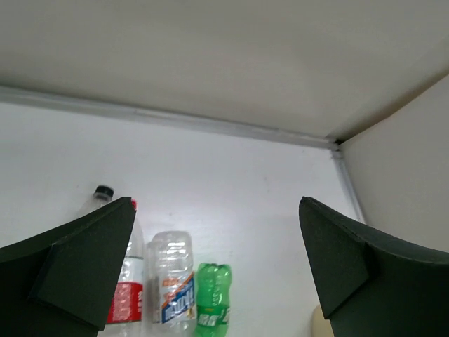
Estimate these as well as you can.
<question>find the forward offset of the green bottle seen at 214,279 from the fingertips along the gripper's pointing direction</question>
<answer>0.07m</answer>
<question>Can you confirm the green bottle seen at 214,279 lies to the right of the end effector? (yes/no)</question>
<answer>no</answer>
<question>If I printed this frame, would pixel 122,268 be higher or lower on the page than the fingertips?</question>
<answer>lower</answer>
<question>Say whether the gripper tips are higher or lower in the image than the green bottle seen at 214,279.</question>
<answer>higher</answer>
